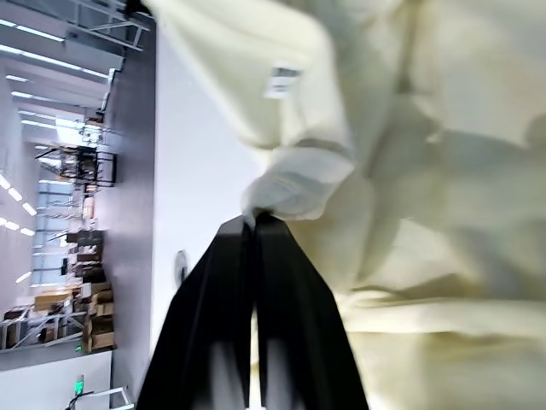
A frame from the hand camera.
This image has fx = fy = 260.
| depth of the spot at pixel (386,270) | 12 centimetres |
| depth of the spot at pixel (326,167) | 11 centimetres |
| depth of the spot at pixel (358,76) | 13 centimetres |
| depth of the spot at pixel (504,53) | 10 centimetres |
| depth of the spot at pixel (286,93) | 14 centimetres |
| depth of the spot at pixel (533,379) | 8 centimetres |
